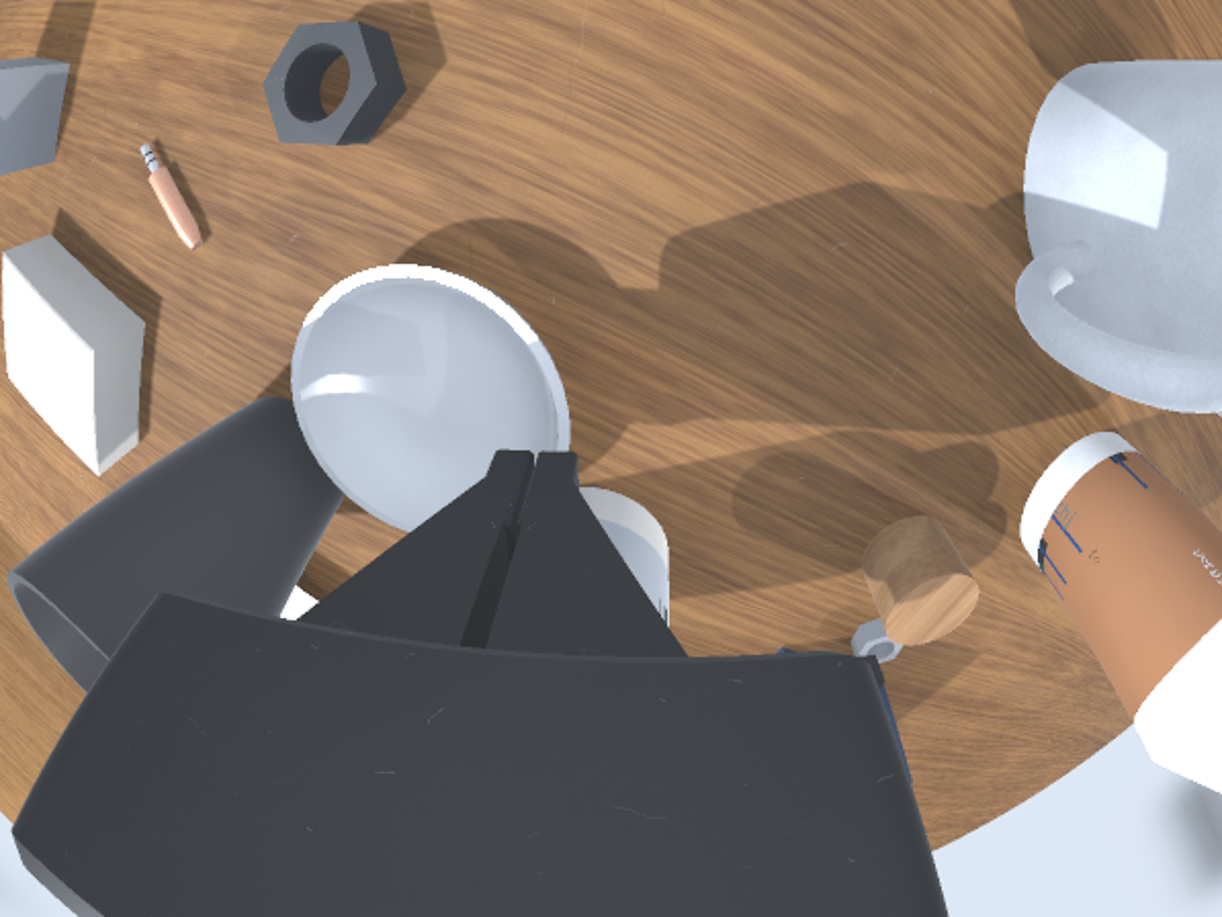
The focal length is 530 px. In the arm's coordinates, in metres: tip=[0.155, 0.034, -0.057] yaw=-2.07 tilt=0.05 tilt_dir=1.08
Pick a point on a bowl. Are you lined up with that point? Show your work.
Bowl: at (420, 387)
Going straight down, the gripper lands at: (548, 446)
Error right in the picture ≈ -0.041 m
Error up in the picture ≈ 0.011 m
Picture right, in the arm's axes = (cos(yaw), sin(yaw)) = (cos(-2.07), sin(-2.07)) = (-0.479, -0.878)
Picture up, in the arm's axes = (-sin(yaw), cos(yaw)) = (0.878, -0.479)
Move = error right × picture right + error up × picture up = -0.041 × (-0.479, -0.878) + 0.011 × (0.878, -0.479) = (0.029, 0.031) m
Target = tip + move = (0.155, 0.034) + (0.029, 0.031) = (0.184, 0.065) m
Distance to move = √(0.029² + 0.031²) = 0.042 m
Lined up (within 0.02 m)? 0.042 ≥ 0.02, so no
